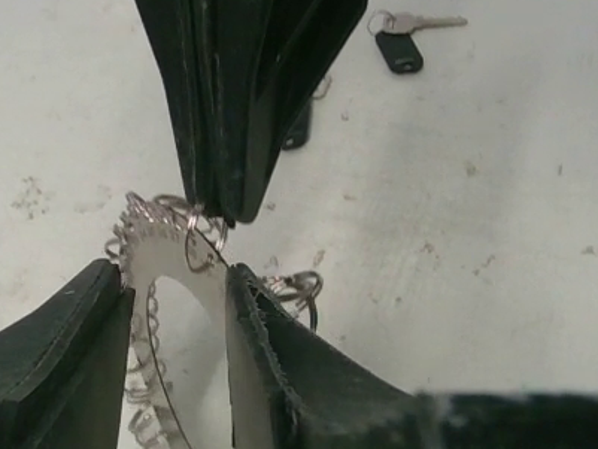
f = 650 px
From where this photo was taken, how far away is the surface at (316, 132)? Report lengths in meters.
0.395
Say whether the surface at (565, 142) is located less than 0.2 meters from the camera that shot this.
No
